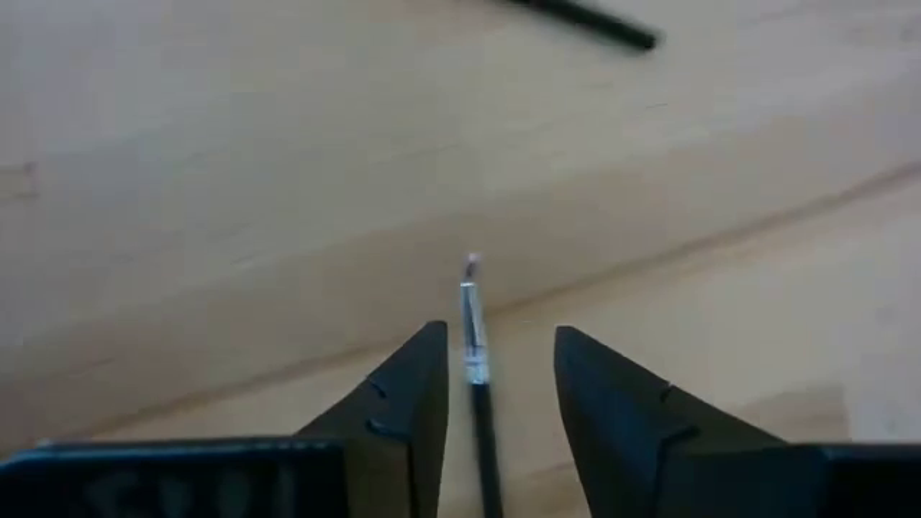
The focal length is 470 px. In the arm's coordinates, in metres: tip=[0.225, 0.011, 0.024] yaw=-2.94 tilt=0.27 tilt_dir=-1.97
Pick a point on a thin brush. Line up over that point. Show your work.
Thin brush: at (471, 324)
Going straight down, the gripper lands at: (488, 320)
Error right in the image ~ -0.005 m
Error up in the image ~ -0.001 m
Image right, in the arm's axes = (cos(yaw), sin(yaw)) = (cos(-2.94), sin(-2.94)) = (-0.980, -0.200)
Image up, in the arm's axes = (-sin(yaw), cos(yaw)) = (0.200, -0.980)
Move = error right * image right + error up * image up = -0.005 * (-0.980, -0.200) + (-0.001) * (0.200, -0.980) = (0.005, 0.002) m
New position = tip + move = (0.225, 0.011) + (0.005, 0.002) = (0.230, 0.013) m
Length of the move = sqrt(0.005**2 + 0.002**2) = 0.005 m
Already lined up (within 0.02 m)? 0.005 < 0.02, so yes
